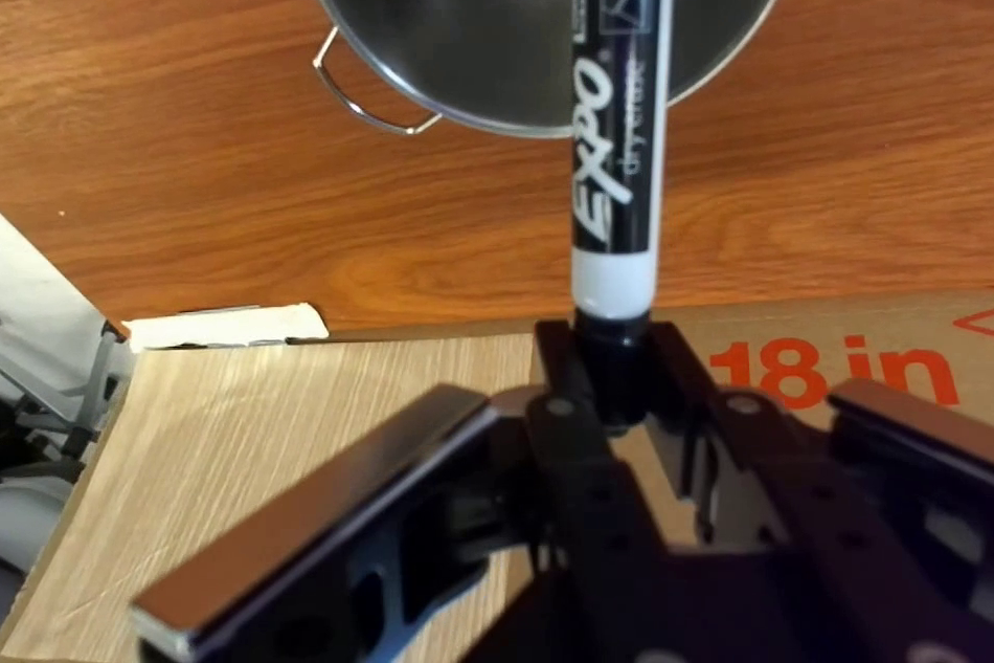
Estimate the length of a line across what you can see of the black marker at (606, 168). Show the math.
Actual size ≈ 1.6 cm
Opposite edges: (573, 168), (662, 169)
Apparent size = √((662 − 573)² + (169 − 168)²) = 89 px
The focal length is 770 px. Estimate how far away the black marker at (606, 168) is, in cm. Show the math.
Distance = focal length × actual size ÷ apparent size = 770 × 1.6 ÷ 89 = 13.8 cm
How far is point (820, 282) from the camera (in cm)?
29.8
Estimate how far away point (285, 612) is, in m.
0.09
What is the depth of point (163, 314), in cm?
38.9
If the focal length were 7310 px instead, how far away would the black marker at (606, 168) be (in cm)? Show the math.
Distance = focal length × actual size ÷ apparent size = 7310 × 1.6 ÷ 89 = 131.4 cm
